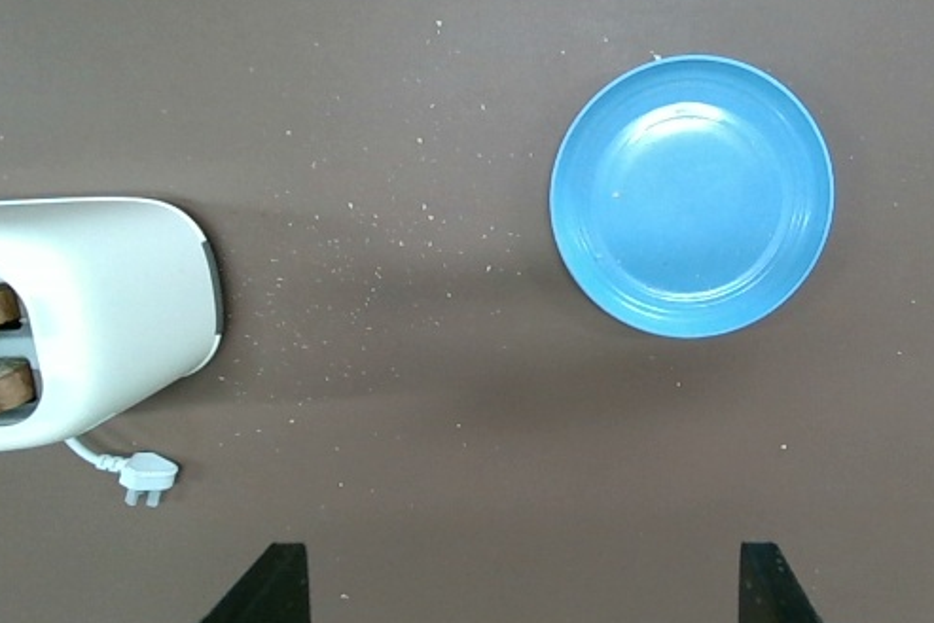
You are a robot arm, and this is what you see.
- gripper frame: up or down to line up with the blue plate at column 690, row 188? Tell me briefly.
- You'd move up.
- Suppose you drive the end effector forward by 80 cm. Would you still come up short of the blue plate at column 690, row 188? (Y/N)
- N
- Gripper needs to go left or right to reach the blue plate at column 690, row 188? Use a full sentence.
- Measured against the claw, the blue plate at column 690, row 188 lies right.
